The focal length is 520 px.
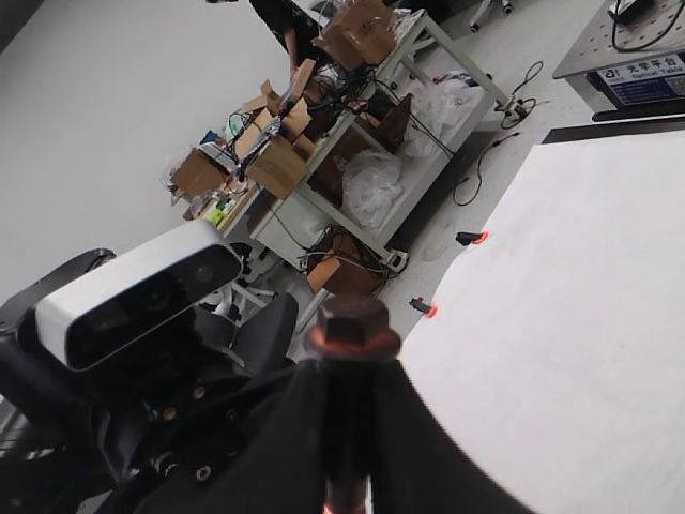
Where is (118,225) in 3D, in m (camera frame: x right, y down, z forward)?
(-1.501, -0.060, 3.438)

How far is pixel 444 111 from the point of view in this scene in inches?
91.22

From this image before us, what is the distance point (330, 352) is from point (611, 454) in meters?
0.395

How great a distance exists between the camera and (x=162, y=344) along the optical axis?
0.654 ft

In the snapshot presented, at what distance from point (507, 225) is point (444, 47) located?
1620mm

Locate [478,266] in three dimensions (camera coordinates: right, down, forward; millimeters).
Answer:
(172, 42, 699)

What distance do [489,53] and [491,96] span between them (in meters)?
0.894

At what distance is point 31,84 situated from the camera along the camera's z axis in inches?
128.26

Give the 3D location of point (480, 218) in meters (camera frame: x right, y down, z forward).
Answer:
(0.499, -0.060, 2.014)

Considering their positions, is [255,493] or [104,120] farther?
[104,120]

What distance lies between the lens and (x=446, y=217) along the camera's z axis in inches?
87.81

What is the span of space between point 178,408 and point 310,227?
2258 millimetres

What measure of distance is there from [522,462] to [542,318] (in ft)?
0.490

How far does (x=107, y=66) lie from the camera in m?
3.313

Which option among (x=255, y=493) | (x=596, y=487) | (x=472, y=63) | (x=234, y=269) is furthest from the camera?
(x=472, y=63)

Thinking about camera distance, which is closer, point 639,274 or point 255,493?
point 255,493

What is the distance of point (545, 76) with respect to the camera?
2.272 metres

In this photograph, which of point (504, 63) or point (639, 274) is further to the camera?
point (504, 63)

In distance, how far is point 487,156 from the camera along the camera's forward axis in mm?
2258

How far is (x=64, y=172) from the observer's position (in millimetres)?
3330

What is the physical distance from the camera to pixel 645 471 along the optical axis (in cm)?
38.0

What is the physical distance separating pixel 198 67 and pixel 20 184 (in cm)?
131.3

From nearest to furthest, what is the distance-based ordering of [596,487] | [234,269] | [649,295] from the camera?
1. [234,269]
2. [596,487]
3. [649,295]
